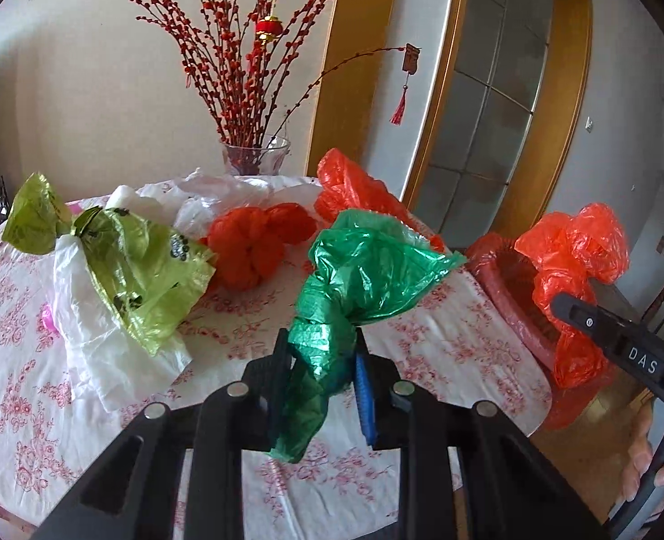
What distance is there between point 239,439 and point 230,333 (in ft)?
0.42

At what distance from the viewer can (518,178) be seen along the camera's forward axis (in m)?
1.35

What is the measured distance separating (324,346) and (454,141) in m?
1.42

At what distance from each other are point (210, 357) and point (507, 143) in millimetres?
1745

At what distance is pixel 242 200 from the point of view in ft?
0.76

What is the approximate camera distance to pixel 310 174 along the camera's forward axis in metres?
0.81

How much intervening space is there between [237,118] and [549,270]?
472mm

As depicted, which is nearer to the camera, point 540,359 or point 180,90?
point 540,359

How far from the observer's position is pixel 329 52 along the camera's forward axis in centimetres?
56.9

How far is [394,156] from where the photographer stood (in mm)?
845

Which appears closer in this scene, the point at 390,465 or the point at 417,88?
the point at 390,465

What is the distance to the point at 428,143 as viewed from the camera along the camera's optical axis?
2.700ft

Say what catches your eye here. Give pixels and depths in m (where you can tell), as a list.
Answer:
- knotted red bag (251, 250): 0.201 m
- green bag (359, 282): 0.116 m
- round table (29, 426)
- white bag (88, 350): 0.117 m
- yellow-green printed bag (142, 273): 0.149 m

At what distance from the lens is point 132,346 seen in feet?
0.46

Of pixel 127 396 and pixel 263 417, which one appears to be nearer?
pixel 263 417

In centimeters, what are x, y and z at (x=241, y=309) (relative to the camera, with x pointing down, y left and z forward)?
(3.0, 6.9, 20.3)

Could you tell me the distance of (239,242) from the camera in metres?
0.20

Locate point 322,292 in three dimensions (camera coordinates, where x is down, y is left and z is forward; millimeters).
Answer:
(9, 4, 114)
